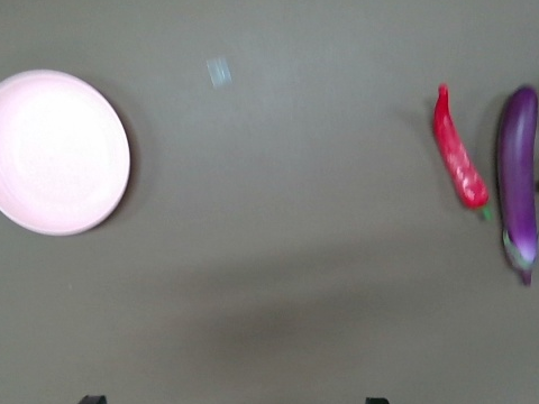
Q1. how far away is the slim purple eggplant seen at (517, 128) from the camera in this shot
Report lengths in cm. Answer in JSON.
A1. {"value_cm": 50.6}

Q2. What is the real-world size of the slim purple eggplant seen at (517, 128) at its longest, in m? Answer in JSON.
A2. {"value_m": 0.227}

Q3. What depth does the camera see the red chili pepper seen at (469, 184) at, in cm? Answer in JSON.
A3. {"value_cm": 53.6}

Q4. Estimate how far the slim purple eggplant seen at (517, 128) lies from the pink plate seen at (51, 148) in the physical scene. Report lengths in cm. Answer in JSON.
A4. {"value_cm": 57.2}

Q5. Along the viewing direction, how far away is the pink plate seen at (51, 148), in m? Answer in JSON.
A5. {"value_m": 0.555}

